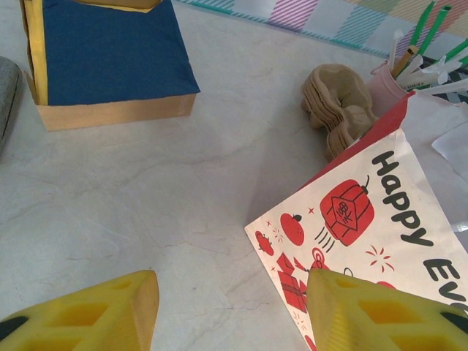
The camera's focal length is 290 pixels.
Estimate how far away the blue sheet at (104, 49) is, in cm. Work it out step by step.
Actual size ~ 19.6 cm
Opposite edges: (46, 53), (183, 45)
Apparent size = sqrt((183 - 46)**2 + (53 - 45)**2) = 137 px
Depth = focal length * actual size / apparent size = 290 * 19.6 / 137 = 41.5 cm
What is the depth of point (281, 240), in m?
0.34
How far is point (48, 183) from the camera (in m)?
0.36
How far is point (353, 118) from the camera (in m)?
0.46
